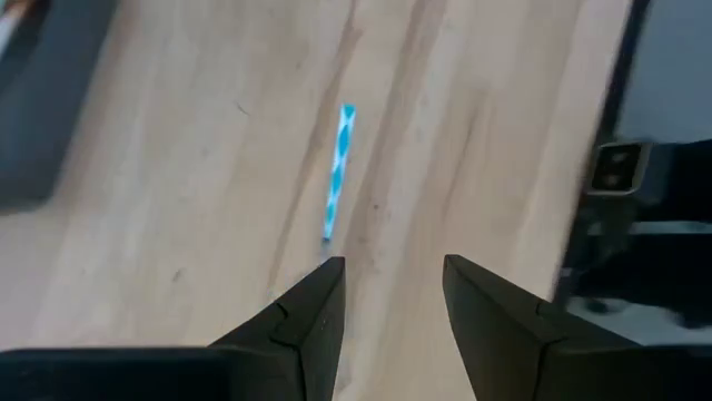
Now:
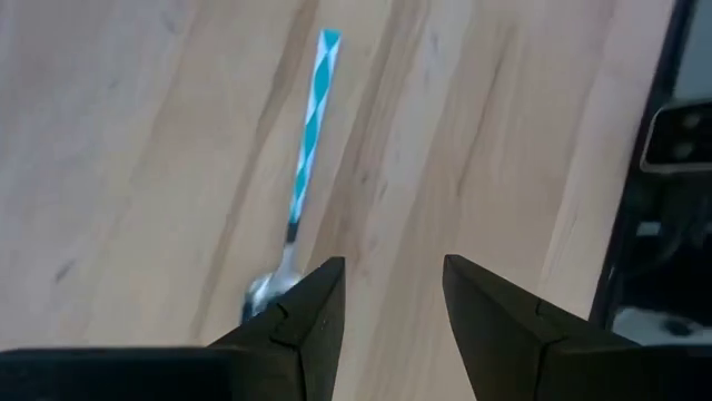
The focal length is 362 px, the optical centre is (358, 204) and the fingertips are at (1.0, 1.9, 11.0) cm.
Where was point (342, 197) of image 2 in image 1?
[360, 221]
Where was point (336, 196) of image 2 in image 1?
[355, 220]
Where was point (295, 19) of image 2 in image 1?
[323, 97]
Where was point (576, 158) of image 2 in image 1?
[537, 186]
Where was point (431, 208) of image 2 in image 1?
[424, 227]
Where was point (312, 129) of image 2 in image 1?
[337, 175]
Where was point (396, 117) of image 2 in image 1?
[397, 163]
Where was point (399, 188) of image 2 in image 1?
[401, 213]
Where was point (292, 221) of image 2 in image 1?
[324, 239]
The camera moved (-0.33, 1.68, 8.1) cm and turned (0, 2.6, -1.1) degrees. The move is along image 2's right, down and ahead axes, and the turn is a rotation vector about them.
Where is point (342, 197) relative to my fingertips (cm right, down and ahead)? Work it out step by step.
Match in image 1: (360, 221)
Lens distortion: small
With the camera's turn undone = (360, 221) rotated by (0, -2.6, 1.1) degrees = (343, 221)
Disparity in y = 221 - 197 = 24 px
Pixels from centre = 221 - 204 = 17 px
Depth = (focal length · move down - pixels from centre · move ahead) / disparity = (362 · 1.68 - 17 · 8.1) / 24 = (608.16 - 137.7) / 24 = 470.46 / 24 = 19.6 cm
Right of the camera = (x - centre x) · depth / focal length = (342 - 358) · 19.6 / 362 = -0.9 cm
Down from the camera = (y - centre y) · depth / focal length = (197 - 204) · 19.6 / 362 = -0.4 cm
Offset = (right, down, depth) - fingertips = (-0.9, -0.4, 19.6) - (1.0, 1.9, 11.0) = (-1.9, -2.3, 8.6) cm
Would closing now pinch that exact spot? no
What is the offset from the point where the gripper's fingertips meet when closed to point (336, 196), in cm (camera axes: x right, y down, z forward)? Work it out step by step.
Match in image 1: (355, 220)
Lens distortion: small
With the camera's turn undone = (355, 220) rotated by (0, -2.6, 1.1) degrees = (338, 220)
Disparity in y = 220 - 196 = 24 px
Pixels from centre = 220 - 204 = 16 px
Depth = (focal length · move down - pixels from centre · move ahead) / disparity = (362 · 1.68 - 16 · 8.1) / 24 = (608.16 - 129.6) / 24 = 478.56 / 24 = 19.9 cm
Right of the camera = (x - centre x) · depth / focal length = (336 - 358) · 19.9 / 362 = -1.2 cm
Down from the camera = (y - centre y) · depth / focal length = (196 - 204) · 19.9 / 362 = -0.4 cm
Offset = (right, down, depth) - fingertips = (-1.2, -0.4, 19.9) - (1.0, 1.9, 11.0) = (-2.2, -2.3, 8.9) cm
Would closing now pinch that exact spot? no
